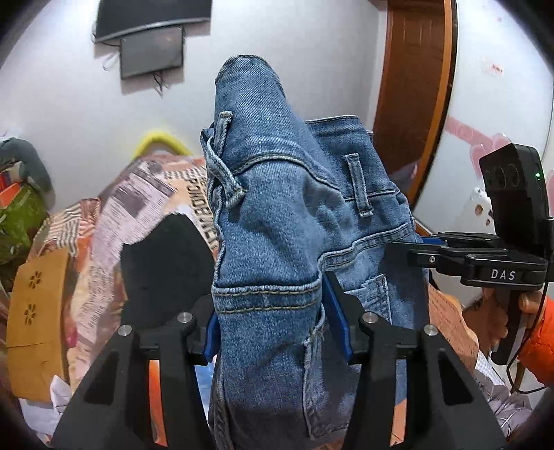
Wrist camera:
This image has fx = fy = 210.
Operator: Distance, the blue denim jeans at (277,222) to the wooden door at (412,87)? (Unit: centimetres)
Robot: 226.5 centimetres
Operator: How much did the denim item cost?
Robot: The photo doesn't show a price, so I can't tell.
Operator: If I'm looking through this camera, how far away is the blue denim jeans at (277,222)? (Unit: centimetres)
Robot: 7.8 centimetres
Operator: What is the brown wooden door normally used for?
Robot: It is normally used to close off or give access to a room.
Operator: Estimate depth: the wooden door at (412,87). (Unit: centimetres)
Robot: 141.8 centimetres
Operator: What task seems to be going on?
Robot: Handling or folding clothes
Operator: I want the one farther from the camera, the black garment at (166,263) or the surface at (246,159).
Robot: The black garment at (166,263)
